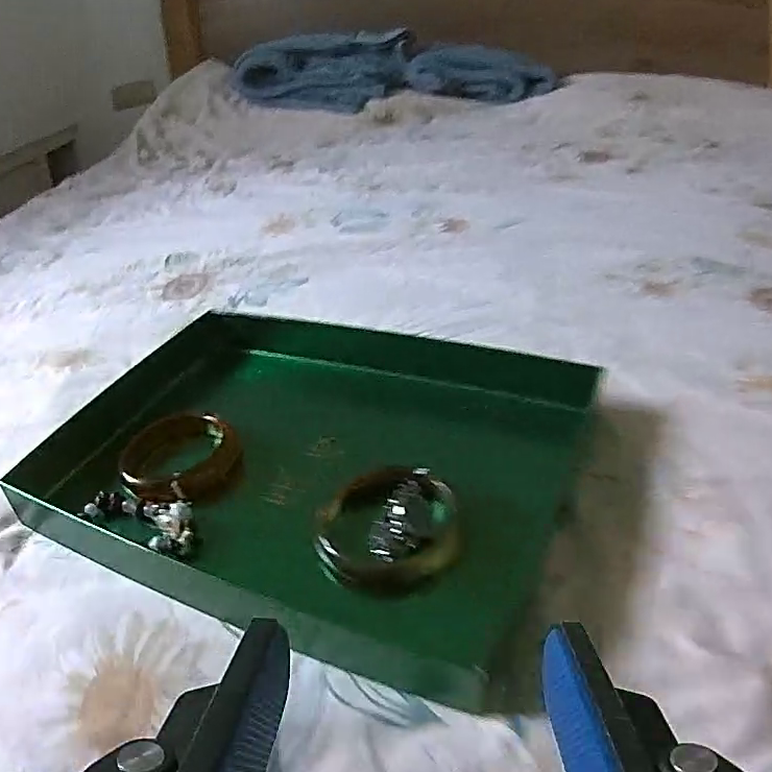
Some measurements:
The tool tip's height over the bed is 11.4 cm.
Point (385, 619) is 0.0 cm above the bed.
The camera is 22.4 cm above the bed.
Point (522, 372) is 1.8 cm above the bed.
